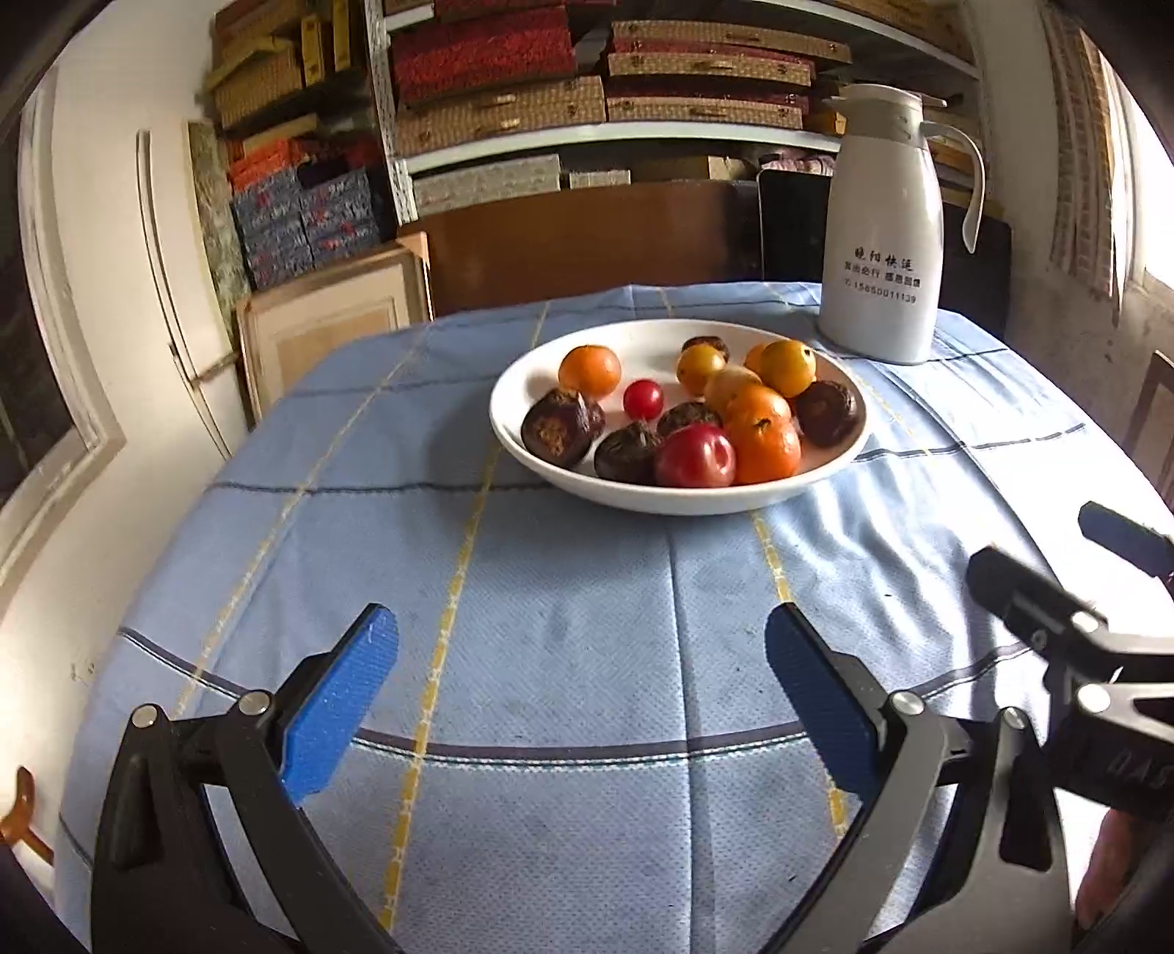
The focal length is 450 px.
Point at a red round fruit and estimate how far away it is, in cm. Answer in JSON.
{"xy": [695, 455], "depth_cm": 20.3}
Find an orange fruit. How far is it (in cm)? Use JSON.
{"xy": [789, 362], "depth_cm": 24.5}
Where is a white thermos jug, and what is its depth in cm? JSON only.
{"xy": [882, 246], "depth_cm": 31.5}
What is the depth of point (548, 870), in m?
0.111
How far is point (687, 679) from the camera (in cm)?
16.6
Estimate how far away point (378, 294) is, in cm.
102.5
